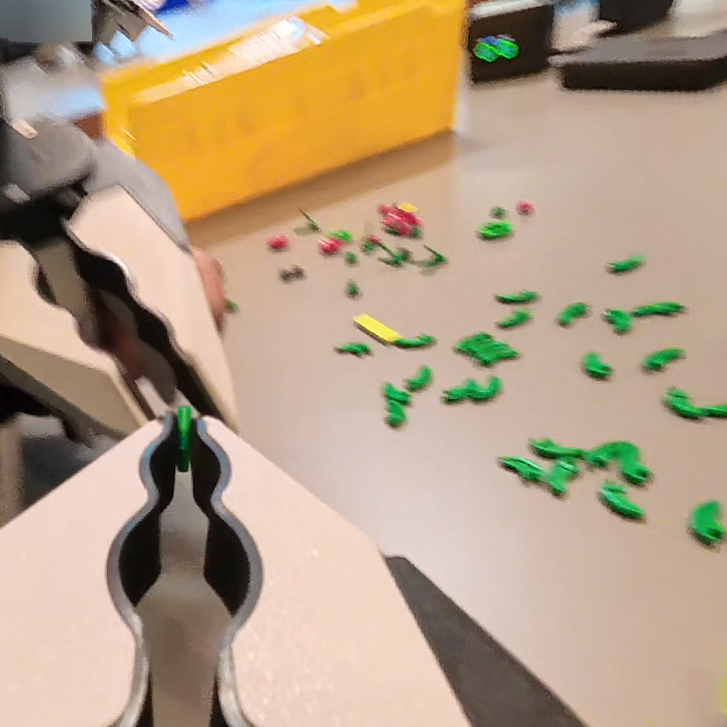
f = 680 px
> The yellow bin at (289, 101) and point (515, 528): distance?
445 millimetres
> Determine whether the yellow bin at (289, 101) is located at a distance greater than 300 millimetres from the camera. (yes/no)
yes
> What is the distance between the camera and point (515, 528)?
246 millimetres
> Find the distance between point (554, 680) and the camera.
194 millimetres
